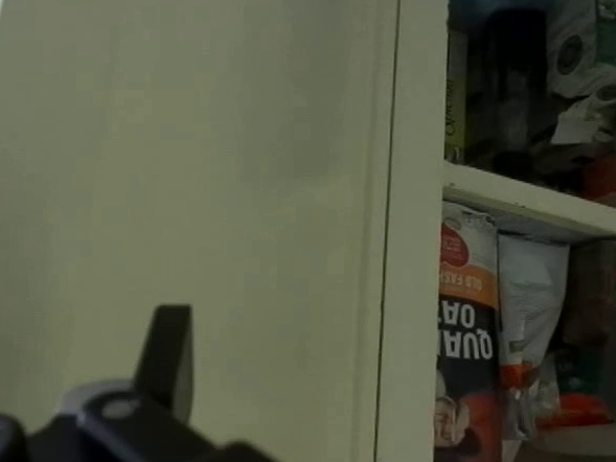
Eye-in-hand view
Camera distance of the spot at (461,15), in mm? -> about 893 mm
Camera distance of the spot at (408,432), in mm? -> about 506 mm
Camera distance of the spot at (415,30), in mm? -> about 591 mm
Camera distance of the spot at (460,300), in mm? -> about 614 mm
Camera distance of the spot at (569,98), in mm? -> about 842 mm
Camera distance of the spot at (544,126), in mm? -> about 866 mm
How far is the spot at (507,247) from where the picture was taken, in mm? -> about 680 mm
